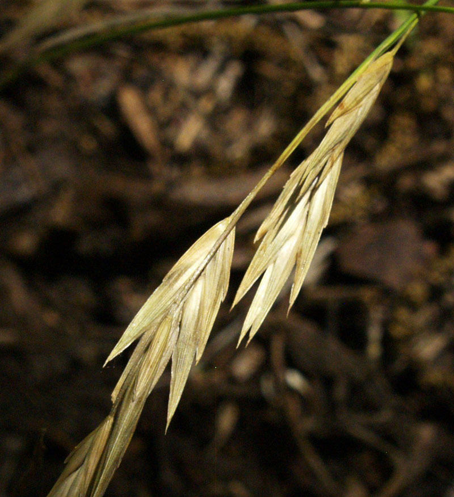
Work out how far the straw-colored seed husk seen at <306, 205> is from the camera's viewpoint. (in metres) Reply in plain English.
It's roughly 0.055 metres from the lens.
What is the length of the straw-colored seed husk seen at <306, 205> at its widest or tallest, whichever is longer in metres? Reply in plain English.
0.026 metres, roughly.
